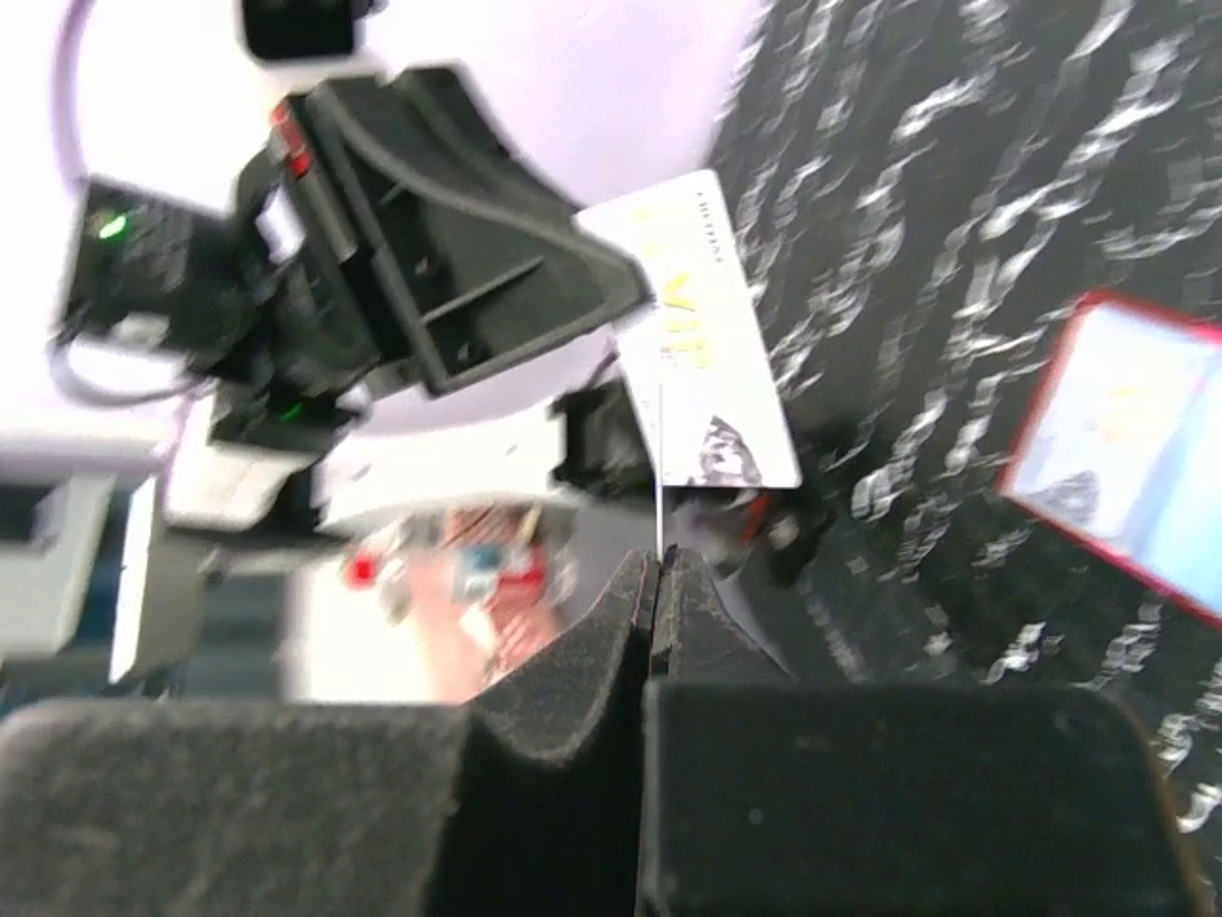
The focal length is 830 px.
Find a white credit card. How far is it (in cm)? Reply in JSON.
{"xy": [694, 362], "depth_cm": 22.8}
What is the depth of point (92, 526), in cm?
280.8
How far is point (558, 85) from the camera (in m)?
0.697
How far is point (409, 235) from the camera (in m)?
0.256
